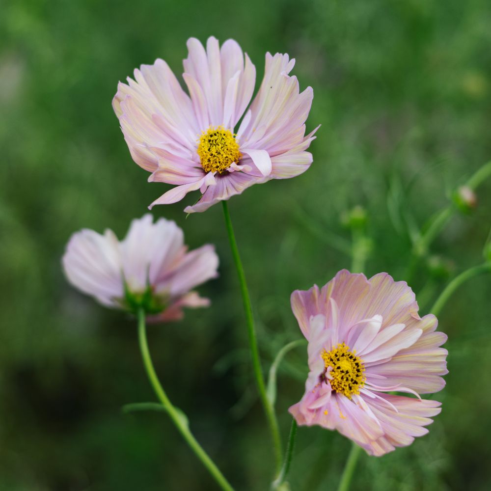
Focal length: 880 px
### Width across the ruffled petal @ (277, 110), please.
1.9 cm

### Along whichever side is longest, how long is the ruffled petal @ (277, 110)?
3.4 cm

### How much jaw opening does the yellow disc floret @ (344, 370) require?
1.6 cm

